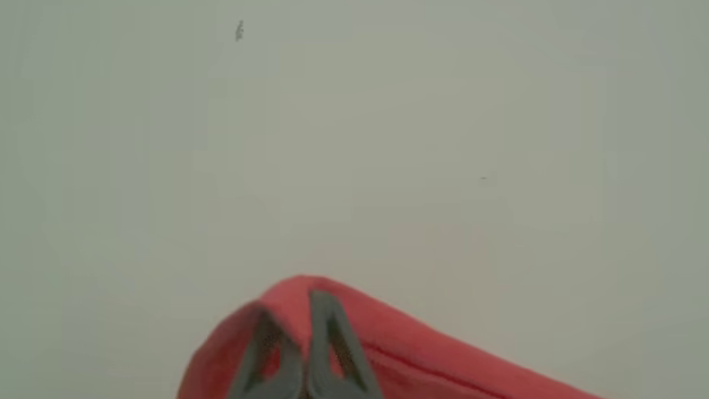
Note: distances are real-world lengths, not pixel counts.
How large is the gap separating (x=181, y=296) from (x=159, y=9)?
0.467ft

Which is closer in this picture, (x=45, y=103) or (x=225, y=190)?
(x=45, y=103)

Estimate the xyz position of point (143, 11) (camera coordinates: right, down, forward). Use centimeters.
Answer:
(-9.8, -8.7, 26.1)

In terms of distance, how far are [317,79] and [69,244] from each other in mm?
152

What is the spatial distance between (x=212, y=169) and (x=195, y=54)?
0.181 ft

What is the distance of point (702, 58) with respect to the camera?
426mm

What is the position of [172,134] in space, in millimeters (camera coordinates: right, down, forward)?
(-90, -32, 273)

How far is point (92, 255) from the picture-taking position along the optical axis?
0.264 metres

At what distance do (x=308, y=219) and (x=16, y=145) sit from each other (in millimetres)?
152

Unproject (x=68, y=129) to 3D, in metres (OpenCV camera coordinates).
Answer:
(-0.135, -0.034, 0.253)

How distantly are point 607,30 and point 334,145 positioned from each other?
18.7 cm

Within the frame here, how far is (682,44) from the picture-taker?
0.411 meters

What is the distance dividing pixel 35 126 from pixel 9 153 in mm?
18

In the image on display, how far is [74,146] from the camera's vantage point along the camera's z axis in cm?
25.5

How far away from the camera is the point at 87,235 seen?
0.262 m

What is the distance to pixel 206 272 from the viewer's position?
29.0 cm

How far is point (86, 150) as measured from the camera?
257 mm

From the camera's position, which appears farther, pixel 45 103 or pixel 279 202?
pixel 279 202

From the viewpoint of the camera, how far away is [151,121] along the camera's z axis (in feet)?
0.880

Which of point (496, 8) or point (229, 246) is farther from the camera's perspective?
point (496, 8)

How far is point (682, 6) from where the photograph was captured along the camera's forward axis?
0.397 meters

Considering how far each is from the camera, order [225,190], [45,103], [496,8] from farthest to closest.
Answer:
1. [496,8]
2. [225,190]
3. [45,103]

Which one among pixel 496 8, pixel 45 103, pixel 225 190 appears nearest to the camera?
pixel 45 103
